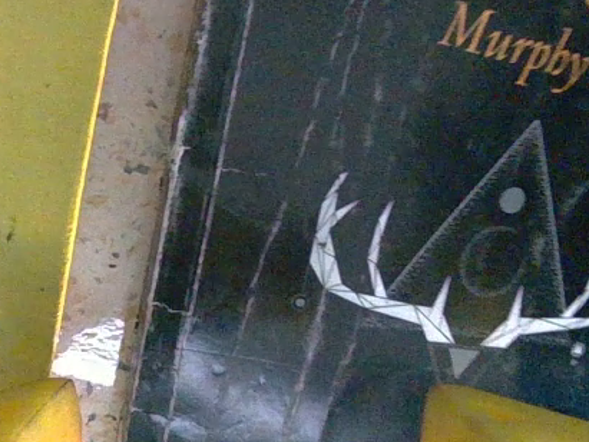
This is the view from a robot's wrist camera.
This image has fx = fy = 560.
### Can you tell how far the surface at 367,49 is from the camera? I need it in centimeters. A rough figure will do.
The depth is 11 cm.

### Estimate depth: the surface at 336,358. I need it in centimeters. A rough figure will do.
It's 12 cm away.

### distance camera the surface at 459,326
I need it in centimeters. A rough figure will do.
13 cm from the camera.

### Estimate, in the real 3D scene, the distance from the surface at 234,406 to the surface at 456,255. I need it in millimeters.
Close to 57 mm.

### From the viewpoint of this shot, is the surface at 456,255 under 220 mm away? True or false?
True

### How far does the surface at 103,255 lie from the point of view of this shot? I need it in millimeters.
Maybe 112 mm.

